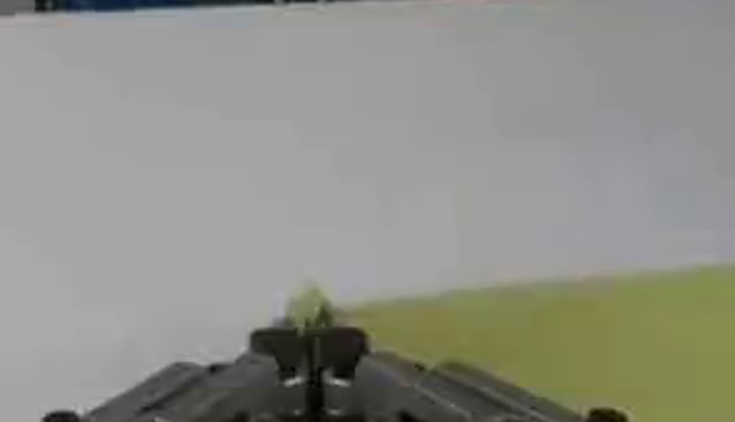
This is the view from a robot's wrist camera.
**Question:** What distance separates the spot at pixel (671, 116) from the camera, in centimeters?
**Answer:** ~41.6 cm

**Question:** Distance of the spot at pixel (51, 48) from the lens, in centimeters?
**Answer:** ~39.4 cm

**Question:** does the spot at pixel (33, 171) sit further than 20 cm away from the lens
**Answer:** yes

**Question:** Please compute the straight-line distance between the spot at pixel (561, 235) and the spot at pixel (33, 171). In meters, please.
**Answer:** ~0.204 m

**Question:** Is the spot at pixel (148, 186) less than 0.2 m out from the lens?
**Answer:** no

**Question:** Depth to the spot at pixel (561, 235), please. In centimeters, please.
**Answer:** ~32.2 cm

